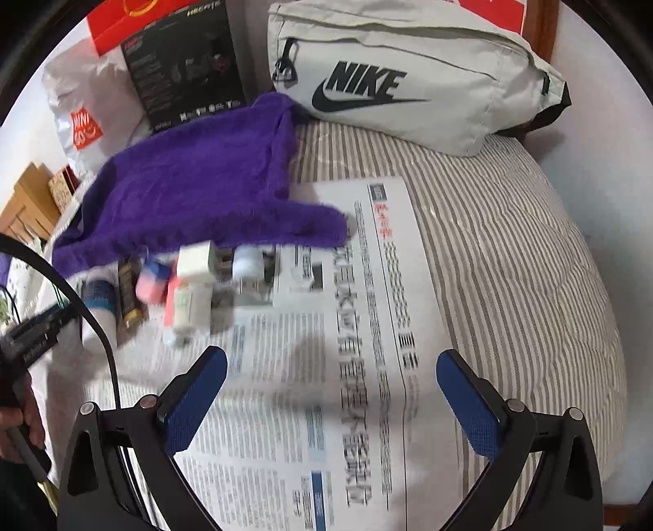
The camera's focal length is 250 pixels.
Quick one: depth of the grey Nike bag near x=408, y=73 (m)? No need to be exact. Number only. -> 0.19
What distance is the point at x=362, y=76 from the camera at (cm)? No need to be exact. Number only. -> 21
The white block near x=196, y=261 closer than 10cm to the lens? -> no
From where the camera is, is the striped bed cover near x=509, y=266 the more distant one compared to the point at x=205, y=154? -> no
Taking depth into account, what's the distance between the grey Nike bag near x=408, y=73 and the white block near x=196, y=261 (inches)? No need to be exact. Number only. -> 11
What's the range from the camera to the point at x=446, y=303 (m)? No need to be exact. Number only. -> 0.17
